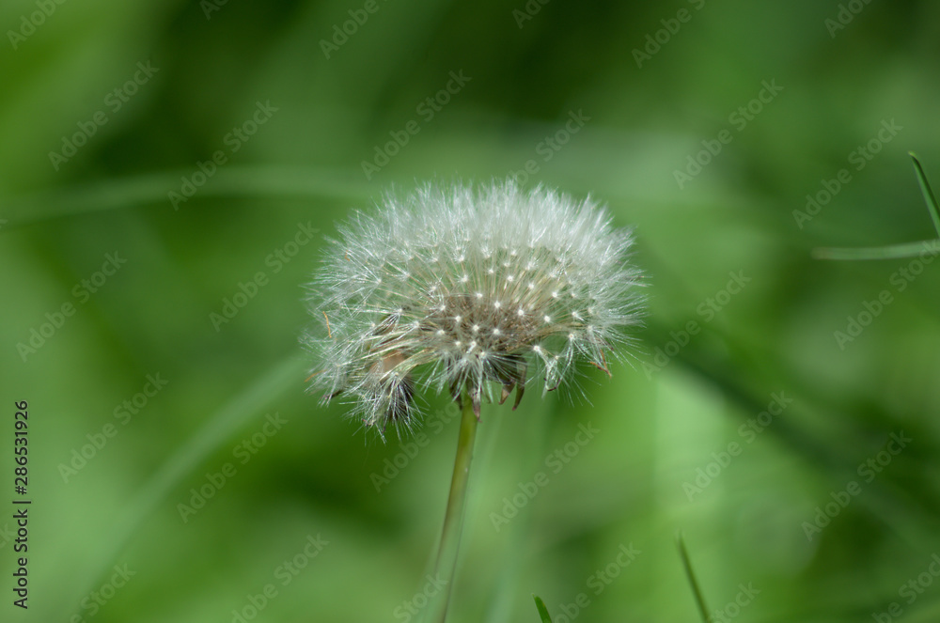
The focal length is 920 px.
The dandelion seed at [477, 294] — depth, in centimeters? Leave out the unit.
11.2
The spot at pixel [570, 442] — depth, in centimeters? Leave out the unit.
16.2
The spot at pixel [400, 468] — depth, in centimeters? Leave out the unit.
16.6
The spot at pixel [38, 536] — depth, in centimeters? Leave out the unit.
16.3
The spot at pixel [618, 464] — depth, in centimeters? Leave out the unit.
15.9
